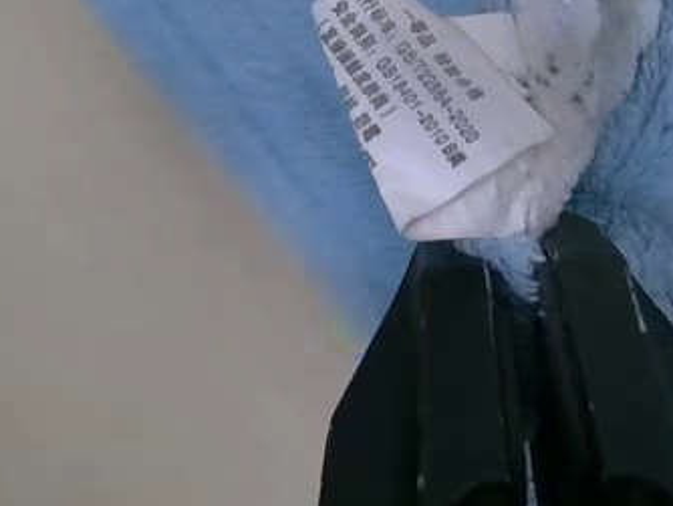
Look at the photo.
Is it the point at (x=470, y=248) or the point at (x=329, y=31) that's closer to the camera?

The point at (x=470, y=248)

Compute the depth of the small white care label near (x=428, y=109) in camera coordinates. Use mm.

83 mm

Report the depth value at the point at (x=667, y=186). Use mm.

91 mm

